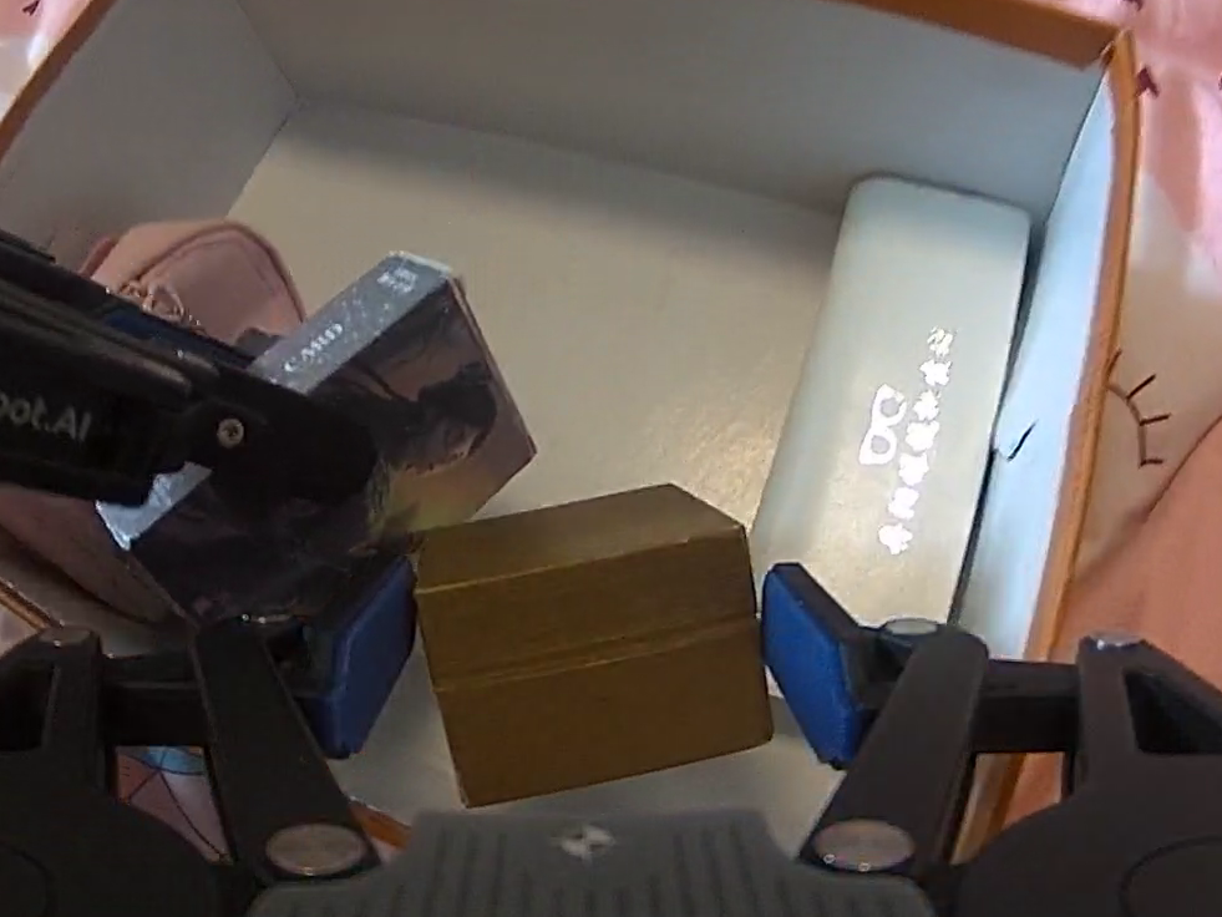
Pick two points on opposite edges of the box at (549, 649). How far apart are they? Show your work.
Actual span ≈ 4.5 cm
Edges: (429, 673), (756, 610)
Apparent span = √((756 − 429)² + (673 − 610)²) = 333 px
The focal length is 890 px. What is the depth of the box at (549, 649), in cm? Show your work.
Distance from the camera = focal length × actual span / apparent span = 890 × 4.5 / 333 = 12.0 cm
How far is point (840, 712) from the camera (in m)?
0.083
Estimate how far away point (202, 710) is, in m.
0.070
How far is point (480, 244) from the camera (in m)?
0.318
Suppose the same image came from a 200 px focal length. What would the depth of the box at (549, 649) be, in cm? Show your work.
Distance from the camera = focal length × actual span / apparent span = 200 × 4.5 / 333 = 2.7 cm
